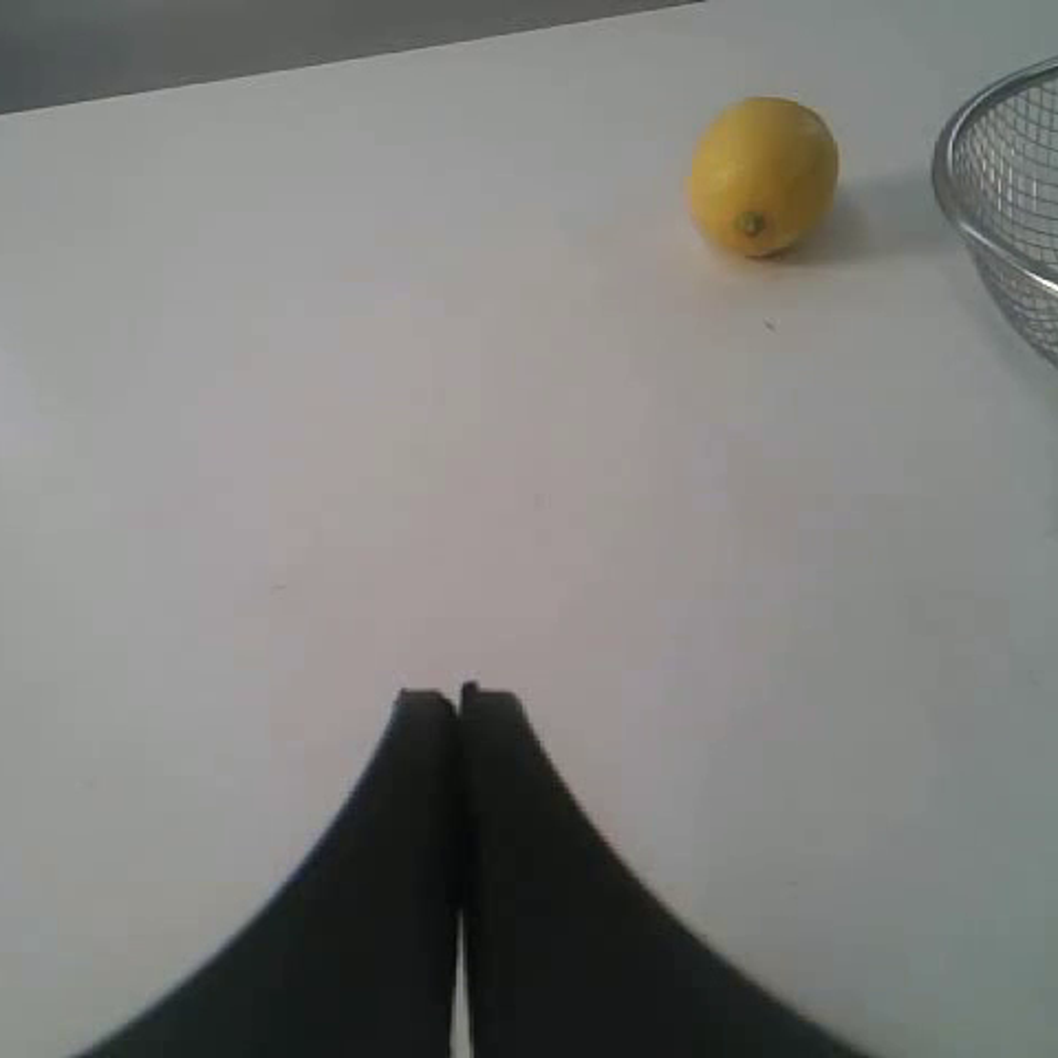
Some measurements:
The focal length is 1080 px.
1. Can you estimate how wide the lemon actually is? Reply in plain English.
5.4 cm wide.
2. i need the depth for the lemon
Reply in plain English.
Approximately 40.1 cm.
